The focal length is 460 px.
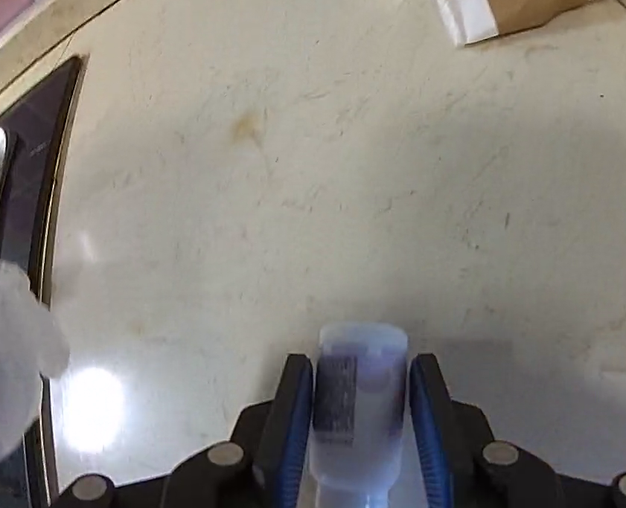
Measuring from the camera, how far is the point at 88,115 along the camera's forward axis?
262mm

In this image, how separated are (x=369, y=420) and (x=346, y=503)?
2.5cm

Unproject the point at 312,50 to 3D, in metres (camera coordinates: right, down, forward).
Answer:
(-0.002, -0.098, 0.205)

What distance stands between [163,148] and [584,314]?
19.6 centimetres

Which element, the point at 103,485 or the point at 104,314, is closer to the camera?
the point at 103,485

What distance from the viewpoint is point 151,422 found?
0.512 ft

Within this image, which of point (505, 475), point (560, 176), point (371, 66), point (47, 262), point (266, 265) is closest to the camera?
point (505, 475)

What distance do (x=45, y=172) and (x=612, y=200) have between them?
29.6cm

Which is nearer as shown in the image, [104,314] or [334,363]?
[334,363]

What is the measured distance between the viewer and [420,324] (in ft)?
0.443

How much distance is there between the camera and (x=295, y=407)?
0.096 metres

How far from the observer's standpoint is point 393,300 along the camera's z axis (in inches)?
5.57

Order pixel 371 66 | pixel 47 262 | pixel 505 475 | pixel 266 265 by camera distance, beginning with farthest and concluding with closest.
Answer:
pixel 47 262 → pixel 371 66 → pixel 266 265 → pixel 505 475

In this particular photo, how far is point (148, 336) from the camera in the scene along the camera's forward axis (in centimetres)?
17.2

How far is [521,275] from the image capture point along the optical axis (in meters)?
0.129

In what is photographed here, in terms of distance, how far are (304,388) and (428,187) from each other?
0.272 ft

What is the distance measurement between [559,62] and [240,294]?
15.6 cm

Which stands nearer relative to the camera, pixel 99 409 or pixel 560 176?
pixel 560 176

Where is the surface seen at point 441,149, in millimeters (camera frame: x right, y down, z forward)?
(46, -38, 157)

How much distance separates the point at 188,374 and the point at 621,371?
14.4 centimetres

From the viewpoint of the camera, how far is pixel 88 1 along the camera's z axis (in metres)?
0.326

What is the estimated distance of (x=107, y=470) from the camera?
155 millimetres

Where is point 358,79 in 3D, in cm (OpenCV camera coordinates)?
(1.9, -7.5, 18.6)
